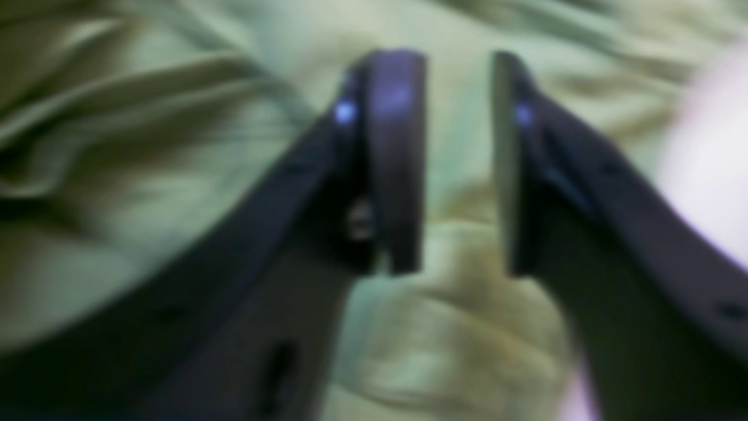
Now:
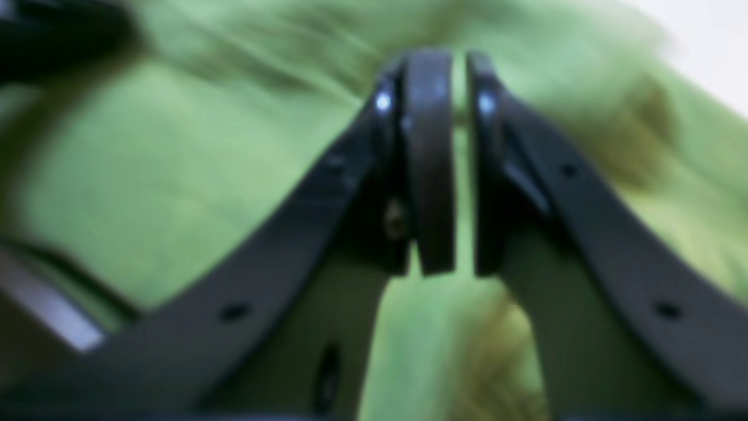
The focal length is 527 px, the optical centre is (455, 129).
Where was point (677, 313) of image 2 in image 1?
on the gripper
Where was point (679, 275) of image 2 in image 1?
on the gripper
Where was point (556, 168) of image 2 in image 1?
on the gripper
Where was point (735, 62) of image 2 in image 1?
out of view
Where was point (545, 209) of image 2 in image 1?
on the gripper
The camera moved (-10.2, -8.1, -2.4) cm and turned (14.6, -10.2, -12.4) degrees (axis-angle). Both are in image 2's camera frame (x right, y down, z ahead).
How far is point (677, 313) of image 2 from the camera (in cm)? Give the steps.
Same point in image 1: it moves with the camera, so can't triangulate
Estimated depth ≈ 5.6 cm
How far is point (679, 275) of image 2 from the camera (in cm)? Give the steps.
Same point in image 1: it moves with the camera, so can't triangulate
Estimated depth ≈ 6.2 cm
